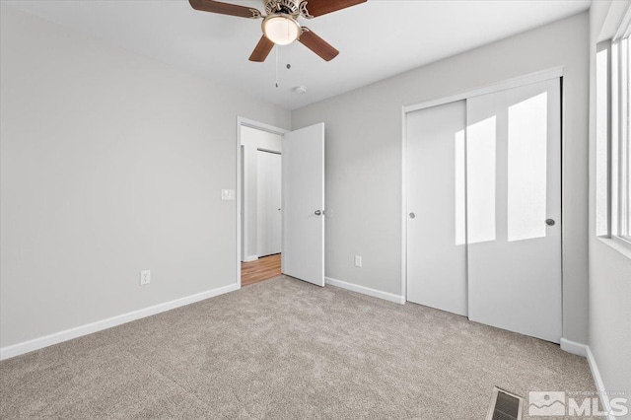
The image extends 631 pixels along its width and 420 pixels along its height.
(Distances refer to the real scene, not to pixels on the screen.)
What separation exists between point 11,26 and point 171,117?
1103 millimetres

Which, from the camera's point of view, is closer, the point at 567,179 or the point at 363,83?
the point at 567,179

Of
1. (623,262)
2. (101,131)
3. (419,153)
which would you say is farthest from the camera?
(419,153)

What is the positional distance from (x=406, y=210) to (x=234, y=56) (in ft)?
7.47

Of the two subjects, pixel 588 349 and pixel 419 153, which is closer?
pixel 588 349

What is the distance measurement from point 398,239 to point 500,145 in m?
1.24

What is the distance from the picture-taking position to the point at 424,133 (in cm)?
267

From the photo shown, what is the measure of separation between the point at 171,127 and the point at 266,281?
84.7 inches

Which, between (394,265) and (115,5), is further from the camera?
(394,265)

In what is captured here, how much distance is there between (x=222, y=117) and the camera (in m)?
3.04

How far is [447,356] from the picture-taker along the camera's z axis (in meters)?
1.82

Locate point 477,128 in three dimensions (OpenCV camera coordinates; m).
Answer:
(1.43, -0.72, 2.30)

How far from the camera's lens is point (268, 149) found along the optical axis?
5.15 metres

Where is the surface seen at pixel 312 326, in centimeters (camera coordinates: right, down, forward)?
(-3, 101, 225)

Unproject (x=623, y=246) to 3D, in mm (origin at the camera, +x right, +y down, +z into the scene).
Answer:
(1486, 178, 1262)

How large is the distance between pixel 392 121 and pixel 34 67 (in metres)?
3.03

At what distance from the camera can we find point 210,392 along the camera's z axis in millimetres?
1464

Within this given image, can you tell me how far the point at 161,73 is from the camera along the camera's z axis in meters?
2.56

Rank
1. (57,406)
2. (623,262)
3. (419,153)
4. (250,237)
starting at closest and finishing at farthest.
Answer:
(623,262) → (57,406) → (419,153) → (250,237)

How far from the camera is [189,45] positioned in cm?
227

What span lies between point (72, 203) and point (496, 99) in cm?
356

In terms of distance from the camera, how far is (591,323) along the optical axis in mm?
1741

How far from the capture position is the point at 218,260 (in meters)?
3.03
